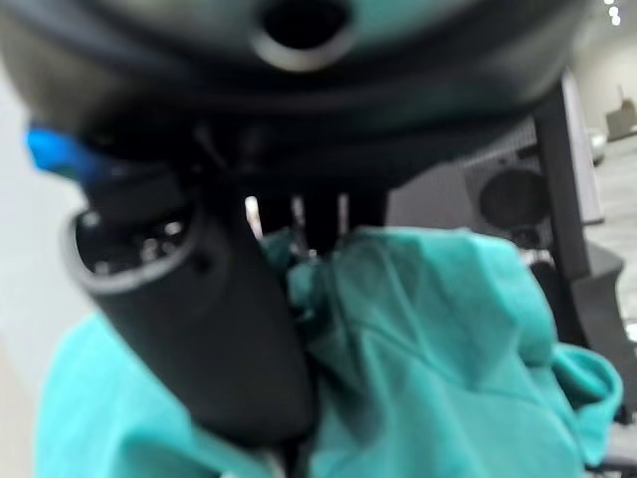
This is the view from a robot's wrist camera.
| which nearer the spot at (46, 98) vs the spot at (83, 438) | The spot at (46, 98). |
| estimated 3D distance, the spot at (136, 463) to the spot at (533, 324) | 0.10 m. |
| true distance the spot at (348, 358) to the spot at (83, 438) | 0.07 m. |
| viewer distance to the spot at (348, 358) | 0.07 m. |
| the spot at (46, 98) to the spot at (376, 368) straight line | 0.08 m. |
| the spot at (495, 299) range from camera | 0.07 m. |
